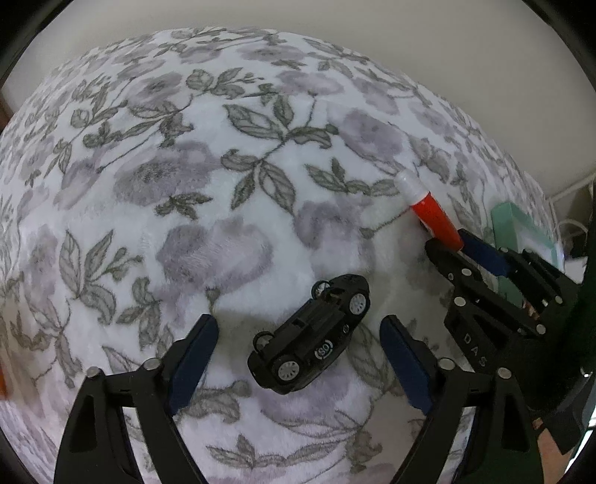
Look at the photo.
Estimate the true distance between the spot at pixel (155, 258) and the spot at pixel (464, 280).
18.4 cm.
The spot at pixel (285, 339) vs the spot at pixel (334, 254): is the first one farther from the camera?
No.
quick q: the spot at pixel (155, 258) under 6.6 cm from the cam?
No.
What's the camera's distance to the spot at pixel (260, 221)?
13.6 cm.
